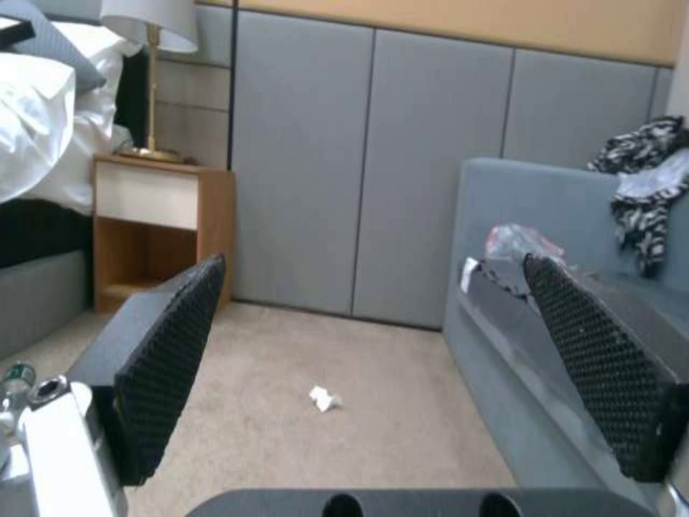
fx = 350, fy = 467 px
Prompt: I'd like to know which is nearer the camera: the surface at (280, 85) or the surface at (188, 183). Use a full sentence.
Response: In the depth comparison of the surface at (280, 85) and the surface at (188, 183), the closer one is the surface at (188, 183).

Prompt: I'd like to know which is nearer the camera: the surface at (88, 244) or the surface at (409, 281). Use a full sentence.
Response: In the depth comparison of the surface at (88, 244) and the surface at (409, 281), the closer one is the surface at (88, 244).

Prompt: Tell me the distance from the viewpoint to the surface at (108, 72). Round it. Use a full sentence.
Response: The z-distance from the camera to the surface at (108, 72) is 1.3 meters.

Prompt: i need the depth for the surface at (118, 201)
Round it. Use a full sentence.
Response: From the lens, the surface at (118, 201) is about 1.2 meters away.

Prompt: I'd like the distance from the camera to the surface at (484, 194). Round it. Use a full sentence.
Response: Seen from the camera, the surface at (484, 194) lies at a depth of 1.3 meters.

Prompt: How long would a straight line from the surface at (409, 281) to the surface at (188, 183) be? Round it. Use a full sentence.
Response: Measured in 3D, the distance from the surface at (409, 281) to the surface at (188, 183) is 0.9 meters.

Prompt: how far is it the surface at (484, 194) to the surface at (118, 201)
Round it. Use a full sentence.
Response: The Euclidean distance from the surface at (484, 194) to the surface at (118, 201) measures 1.3 meters.

